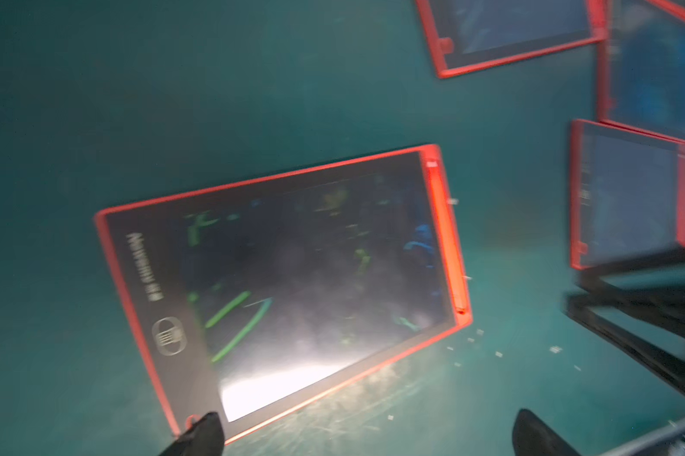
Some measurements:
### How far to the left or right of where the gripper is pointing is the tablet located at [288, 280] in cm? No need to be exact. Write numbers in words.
left: five centimetres

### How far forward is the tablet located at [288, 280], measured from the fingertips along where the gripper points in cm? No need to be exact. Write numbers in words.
ten centimetres

